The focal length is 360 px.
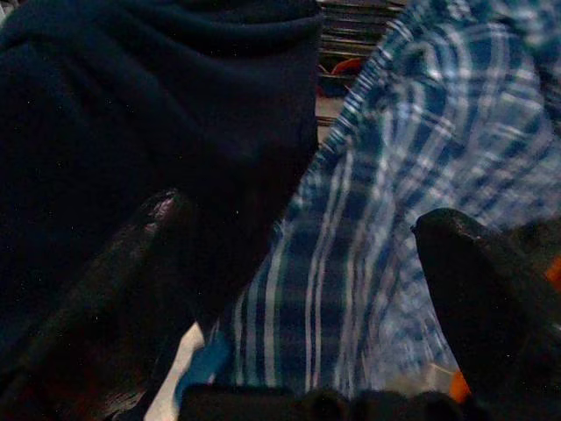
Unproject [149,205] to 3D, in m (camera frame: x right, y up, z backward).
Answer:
(-0.033, 0.000, -0.090)

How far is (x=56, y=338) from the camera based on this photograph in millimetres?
56

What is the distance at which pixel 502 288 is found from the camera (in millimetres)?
68

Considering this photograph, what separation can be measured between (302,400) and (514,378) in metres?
0.038

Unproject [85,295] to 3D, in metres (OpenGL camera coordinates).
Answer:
(-0.033, -0.015, -0.061)

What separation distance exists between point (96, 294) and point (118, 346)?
0.011 meters

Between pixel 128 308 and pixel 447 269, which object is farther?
pixel 447 269

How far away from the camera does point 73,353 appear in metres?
0.058

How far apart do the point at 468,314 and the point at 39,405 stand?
82mm

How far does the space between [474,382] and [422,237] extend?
39 mm

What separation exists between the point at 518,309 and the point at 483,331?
0.012 m

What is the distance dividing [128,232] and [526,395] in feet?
0.264

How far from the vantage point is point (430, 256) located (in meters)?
0.095

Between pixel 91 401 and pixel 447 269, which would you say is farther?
pixel 447 269

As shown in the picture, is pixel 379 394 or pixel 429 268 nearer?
pixel 379 394

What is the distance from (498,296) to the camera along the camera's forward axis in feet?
0.226

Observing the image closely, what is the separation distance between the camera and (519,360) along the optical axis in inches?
2.49

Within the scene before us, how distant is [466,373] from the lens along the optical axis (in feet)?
0.250

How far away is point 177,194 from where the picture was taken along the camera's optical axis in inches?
3.71

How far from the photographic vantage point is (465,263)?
81 millimetres

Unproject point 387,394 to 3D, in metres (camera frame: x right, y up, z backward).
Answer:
(0.018, -0.032, -0.060)
